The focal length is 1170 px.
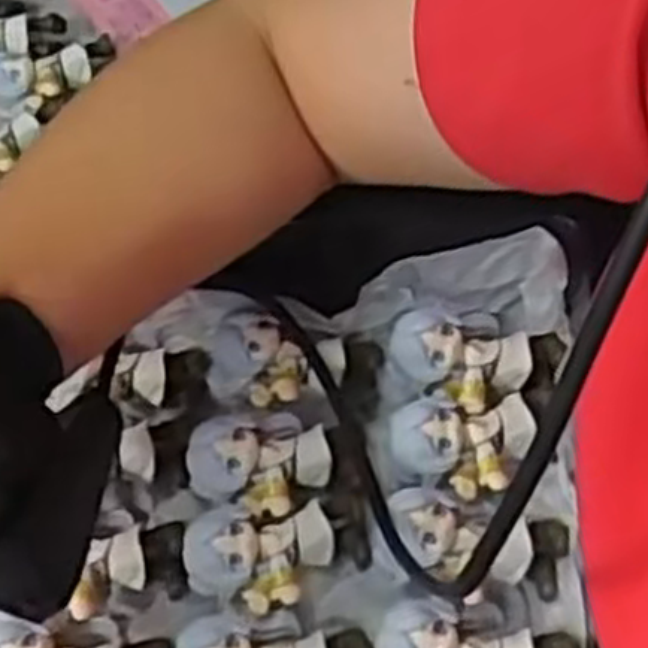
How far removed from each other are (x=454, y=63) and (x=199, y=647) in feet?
0.636

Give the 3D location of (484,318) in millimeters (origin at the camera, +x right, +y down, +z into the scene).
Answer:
(59, -2, 430)

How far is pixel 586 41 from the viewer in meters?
0.279

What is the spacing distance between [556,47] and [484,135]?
0.142 ft

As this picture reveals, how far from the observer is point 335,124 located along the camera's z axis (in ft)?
1.213

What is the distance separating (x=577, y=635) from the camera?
37.4 centimetres

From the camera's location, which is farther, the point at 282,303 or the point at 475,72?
the point at 282,303

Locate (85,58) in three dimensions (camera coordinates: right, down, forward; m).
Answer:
(-0.105, -0.117, 0.508)

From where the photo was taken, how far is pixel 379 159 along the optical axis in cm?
38.0

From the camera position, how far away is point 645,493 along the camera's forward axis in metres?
0.291

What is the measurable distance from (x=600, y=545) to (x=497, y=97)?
0.120 meters

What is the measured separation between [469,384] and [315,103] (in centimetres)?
11.2

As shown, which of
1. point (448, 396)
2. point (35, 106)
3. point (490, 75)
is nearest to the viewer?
point (490, 75)

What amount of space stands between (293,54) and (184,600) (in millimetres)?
185

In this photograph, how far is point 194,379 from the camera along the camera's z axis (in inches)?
17.02

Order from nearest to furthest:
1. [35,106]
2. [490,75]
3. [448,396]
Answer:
[490,75] → [448,396] → [35,106]

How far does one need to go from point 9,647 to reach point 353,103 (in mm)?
204

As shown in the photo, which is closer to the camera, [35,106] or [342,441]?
[342,441]

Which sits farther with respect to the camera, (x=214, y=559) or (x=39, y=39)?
(x=39, y=39)

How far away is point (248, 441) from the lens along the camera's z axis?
0.398 meters

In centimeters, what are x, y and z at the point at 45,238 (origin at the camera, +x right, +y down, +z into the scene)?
(-7.7, -2.4, 32.2)

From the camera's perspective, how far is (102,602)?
404 mm

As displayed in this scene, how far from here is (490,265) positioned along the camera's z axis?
1.314 ft
